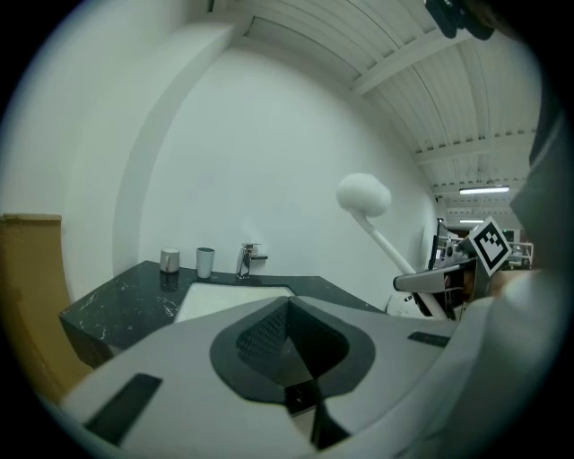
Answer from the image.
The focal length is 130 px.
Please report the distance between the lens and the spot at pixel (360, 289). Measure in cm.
About 112.8cm.

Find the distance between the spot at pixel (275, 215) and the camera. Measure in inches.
About 30.8in.

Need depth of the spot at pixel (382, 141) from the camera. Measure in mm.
About 1102mm.

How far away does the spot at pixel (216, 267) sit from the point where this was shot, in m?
About 0.681m.

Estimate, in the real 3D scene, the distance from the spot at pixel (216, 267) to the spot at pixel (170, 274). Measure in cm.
About 23.8cm.

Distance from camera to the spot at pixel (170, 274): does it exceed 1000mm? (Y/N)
N.

